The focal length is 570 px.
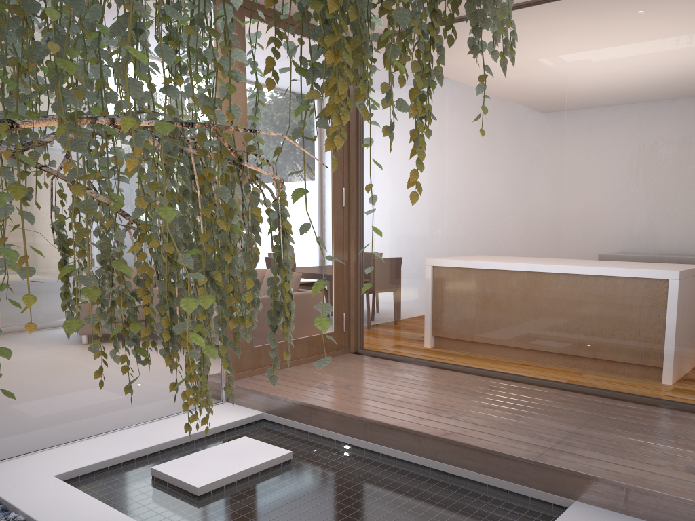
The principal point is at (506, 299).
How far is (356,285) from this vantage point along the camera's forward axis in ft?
15.2

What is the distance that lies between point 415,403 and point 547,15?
2514 millimetres

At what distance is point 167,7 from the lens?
0.61m

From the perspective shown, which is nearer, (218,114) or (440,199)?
(218,114)

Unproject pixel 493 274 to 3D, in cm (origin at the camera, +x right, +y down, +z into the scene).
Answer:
(-11, -17, 395)

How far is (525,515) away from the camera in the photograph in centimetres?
244

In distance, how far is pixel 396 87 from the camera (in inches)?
168

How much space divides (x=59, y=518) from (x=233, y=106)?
201 cm

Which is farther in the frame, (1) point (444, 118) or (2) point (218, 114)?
(1) point (444, 118)

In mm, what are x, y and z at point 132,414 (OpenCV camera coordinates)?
(-2157, 669, 3297)

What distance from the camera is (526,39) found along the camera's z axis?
3.66 meters

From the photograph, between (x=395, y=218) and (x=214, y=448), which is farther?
(x=395, y=218)

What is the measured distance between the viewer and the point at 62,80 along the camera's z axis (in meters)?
0.49

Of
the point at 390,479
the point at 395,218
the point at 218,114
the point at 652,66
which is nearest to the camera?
the point at 218,114

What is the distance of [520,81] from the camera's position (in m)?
3.71

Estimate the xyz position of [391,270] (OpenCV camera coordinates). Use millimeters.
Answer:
(-915, -224, 4444)

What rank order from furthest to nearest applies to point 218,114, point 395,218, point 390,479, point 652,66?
point 395,218 > point 652,66 > point 390,479 > point 218,114

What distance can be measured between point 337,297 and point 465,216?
128 cm

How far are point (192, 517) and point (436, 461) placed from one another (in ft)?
3.54

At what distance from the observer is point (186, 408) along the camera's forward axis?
1.40 m

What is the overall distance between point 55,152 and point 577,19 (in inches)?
115

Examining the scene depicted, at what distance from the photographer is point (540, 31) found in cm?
360

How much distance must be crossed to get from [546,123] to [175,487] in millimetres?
2834
